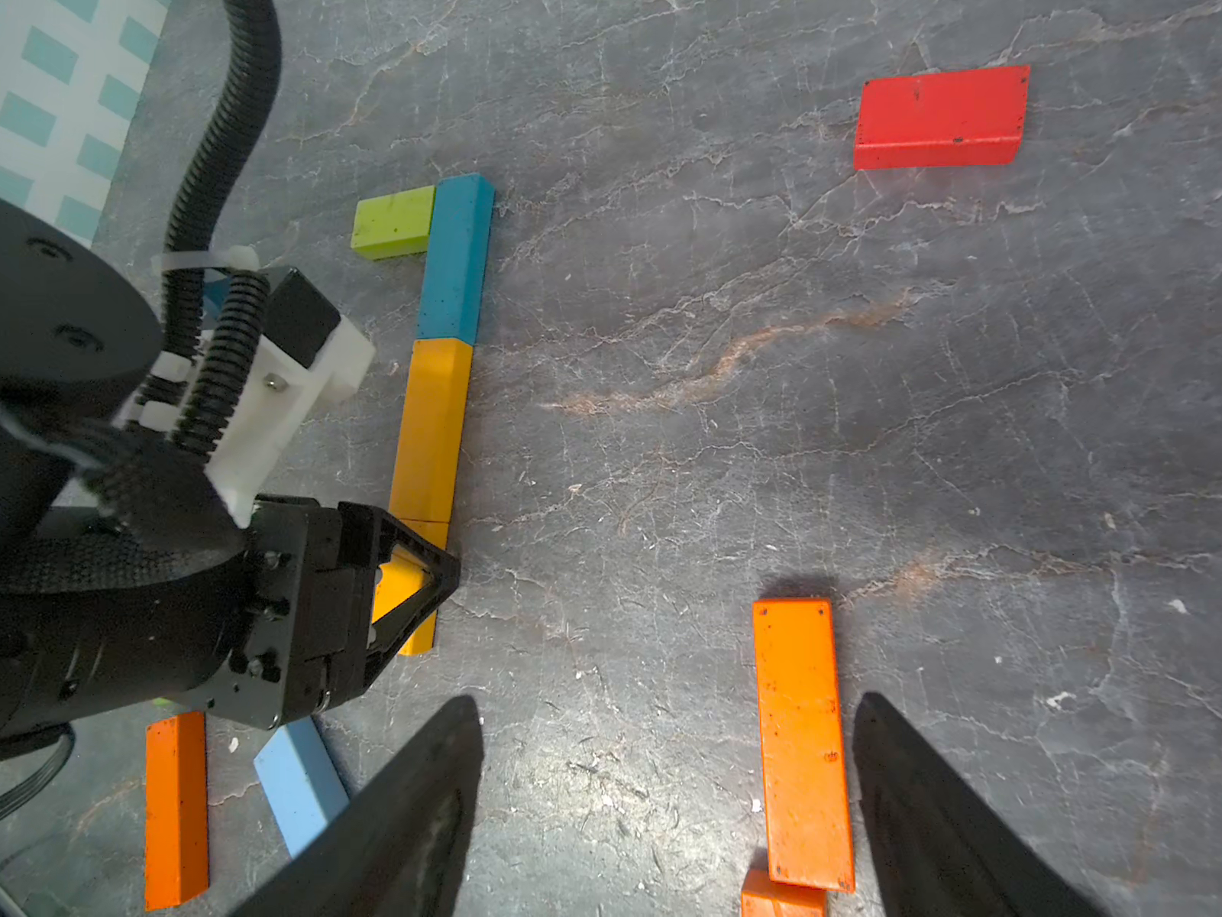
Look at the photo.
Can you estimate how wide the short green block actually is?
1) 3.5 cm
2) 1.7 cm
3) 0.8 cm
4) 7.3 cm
1
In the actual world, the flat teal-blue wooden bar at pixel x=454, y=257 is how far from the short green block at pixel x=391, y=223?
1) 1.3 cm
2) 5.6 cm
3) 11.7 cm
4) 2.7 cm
2
